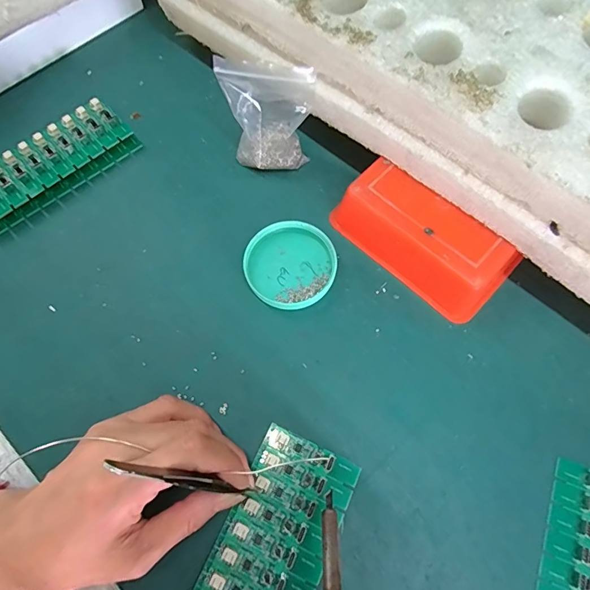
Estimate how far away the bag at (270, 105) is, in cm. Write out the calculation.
Edges: (263, 63), (263, 170)
Physical span ≈ 8.1 cm
Span in pixels = 170 - 63 = 107 px
Focal length ≈ 410 px
Distance from the camera = focal length * physical span / span in pixels = 410 * 8.1 / 107 = 31.0 cm
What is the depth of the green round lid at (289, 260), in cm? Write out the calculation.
Edges: (242, 265), (338, 265)
Physical span ≈ 7.2 cm
Span in pixels = 338 - 242 = 96 px
Distance from the camera = focal length * physical span / span in pixels = 410 * 7.2 / 96 = 30.8 cm
